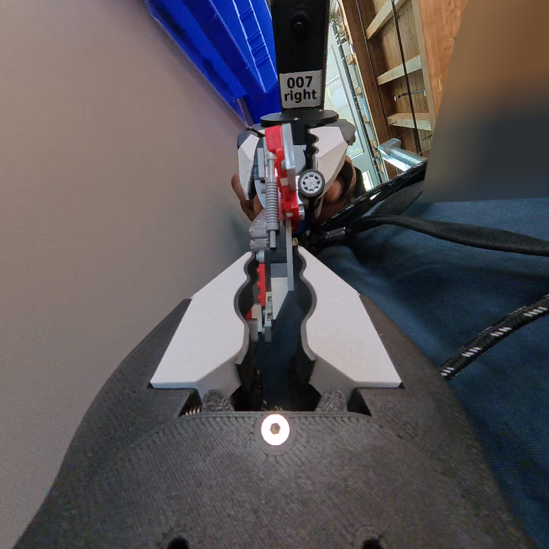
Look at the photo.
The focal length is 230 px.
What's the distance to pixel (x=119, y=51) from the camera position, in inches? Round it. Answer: 7 inches.
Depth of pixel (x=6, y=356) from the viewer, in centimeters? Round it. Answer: 7 centimeters.
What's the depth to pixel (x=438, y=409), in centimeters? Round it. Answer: 6 centimeters.
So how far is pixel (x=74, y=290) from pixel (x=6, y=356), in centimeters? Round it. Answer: 3 centimeters.
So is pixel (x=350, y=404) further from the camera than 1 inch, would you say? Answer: Yep.
